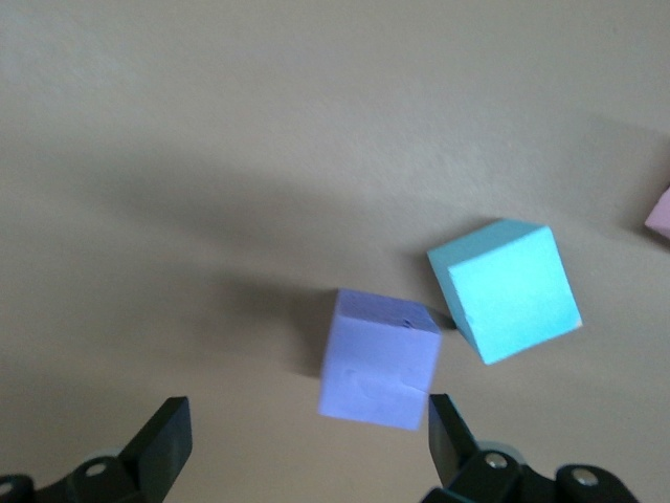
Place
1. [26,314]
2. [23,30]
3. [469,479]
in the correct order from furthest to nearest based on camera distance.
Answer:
[26,314], [23,30], [469,479]

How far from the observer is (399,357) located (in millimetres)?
224

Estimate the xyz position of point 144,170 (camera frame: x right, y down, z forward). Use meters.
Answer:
(-0.126, -0.054, 0.264)

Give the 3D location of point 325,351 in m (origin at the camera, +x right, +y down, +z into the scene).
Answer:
(-0.009, 0.069, 0.286)

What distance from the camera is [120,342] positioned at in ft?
0.94

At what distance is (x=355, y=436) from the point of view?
29.7 centimetres

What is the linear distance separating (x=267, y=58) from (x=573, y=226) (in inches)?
8.96

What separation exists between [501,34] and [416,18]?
0.05 m

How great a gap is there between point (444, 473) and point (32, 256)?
291mm

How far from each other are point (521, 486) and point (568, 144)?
23.1 cm

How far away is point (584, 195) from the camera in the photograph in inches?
10.47

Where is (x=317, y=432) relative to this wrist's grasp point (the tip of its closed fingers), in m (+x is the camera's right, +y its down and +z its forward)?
(-0.004, 0.072, 0.133)

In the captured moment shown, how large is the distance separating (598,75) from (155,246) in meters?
0.31

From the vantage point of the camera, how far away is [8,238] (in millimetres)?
272

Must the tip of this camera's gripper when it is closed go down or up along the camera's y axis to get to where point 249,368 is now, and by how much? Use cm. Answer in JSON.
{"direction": "down", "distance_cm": 2.2}

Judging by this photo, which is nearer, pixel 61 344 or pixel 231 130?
pixel 231 130

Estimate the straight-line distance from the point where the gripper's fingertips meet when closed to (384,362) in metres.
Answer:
0.07

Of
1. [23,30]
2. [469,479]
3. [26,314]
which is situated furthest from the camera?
[26,314]

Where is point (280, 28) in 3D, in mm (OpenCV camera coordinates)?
(-36, -138, 248)

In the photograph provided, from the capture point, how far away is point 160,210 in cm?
26.8

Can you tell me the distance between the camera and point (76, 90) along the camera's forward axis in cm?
25.5

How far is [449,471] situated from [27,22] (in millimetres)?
331

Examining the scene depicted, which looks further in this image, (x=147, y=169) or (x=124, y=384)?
(x=124, y=384)

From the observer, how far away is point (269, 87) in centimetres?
25.5

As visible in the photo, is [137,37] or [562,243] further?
[562,243]

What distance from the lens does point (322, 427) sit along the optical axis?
0.972 feet

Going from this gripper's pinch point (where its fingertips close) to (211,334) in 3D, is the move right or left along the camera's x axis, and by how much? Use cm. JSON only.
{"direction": "left", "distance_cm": 7.7}
